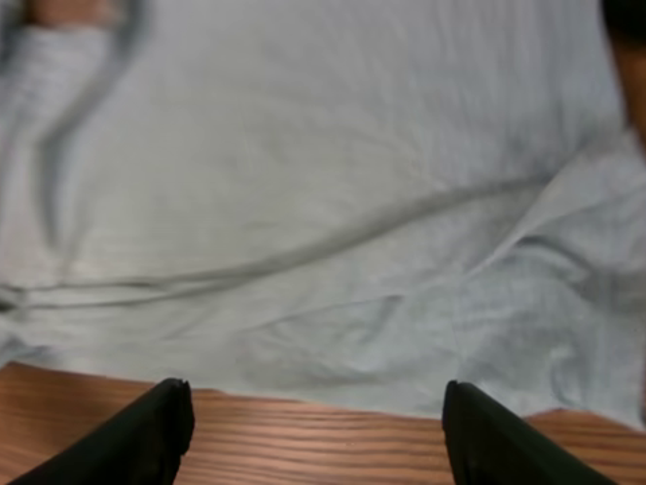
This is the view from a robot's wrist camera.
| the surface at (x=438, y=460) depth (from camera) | 0.249 m |
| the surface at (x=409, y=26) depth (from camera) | 0.215 m |
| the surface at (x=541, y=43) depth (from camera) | 0.192 m |
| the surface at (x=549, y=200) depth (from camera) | 0.176 m |
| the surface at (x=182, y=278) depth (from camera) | 0.308 m |
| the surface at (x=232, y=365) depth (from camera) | 0.298 m |
